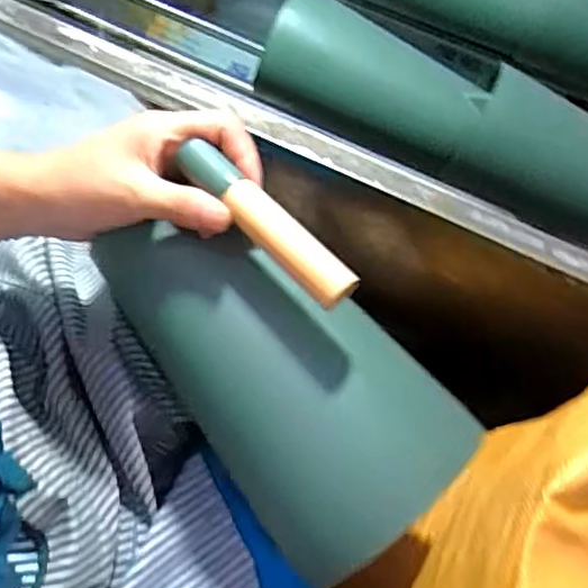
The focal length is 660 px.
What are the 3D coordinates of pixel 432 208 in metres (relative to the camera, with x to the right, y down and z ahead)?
(0.132, -0.086, 0.642)

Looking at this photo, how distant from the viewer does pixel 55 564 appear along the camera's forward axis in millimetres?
376

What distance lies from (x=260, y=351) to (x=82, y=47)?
48.4 cm

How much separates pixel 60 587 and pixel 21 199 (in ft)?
0.705

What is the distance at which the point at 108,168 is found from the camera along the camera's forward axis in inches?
13.53

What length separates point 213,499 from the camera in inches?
17.44

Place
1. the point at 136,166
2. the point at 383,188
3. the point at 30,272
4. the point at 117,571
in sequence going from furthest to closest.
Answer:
the point at 383,188, the point at 30,272, the point at 117,571, the point at 136,166

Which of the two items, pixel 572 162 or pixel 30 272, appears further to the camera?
pixel 572 162

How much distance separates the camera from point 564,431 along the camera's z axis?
1.526 feet

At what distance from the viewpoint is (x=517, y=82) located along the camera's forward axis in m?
0.672

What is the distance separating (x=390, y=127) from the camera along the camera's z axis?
2.355 ft

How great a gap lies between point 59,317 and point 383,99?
0.440 meters

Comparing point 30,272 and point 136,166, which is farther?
point 30,272

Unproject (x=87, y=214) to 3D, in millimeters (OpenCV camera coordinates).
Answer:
(-114, -45, 352)

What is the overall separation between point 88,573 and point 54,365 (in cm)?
12.8

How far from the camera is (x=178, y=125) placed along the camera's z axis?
0.352m

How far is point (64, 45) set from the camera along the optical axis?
2.233 feet

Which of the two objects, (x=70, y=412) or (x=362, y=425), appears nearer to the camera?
(x=362, y=425)

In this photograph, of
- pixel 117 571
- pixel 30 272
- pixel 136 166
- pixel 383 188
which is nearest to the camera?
pixel 136 166

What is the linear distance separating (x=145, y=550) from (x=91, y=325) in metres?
0.144

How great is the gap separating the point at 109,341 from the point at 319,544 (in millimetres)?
178

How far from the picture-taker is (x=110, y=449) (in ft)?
1.411

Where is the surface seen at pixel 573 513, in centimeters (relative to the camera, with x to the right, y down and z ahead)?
(16.9, 13.1, 42.6)
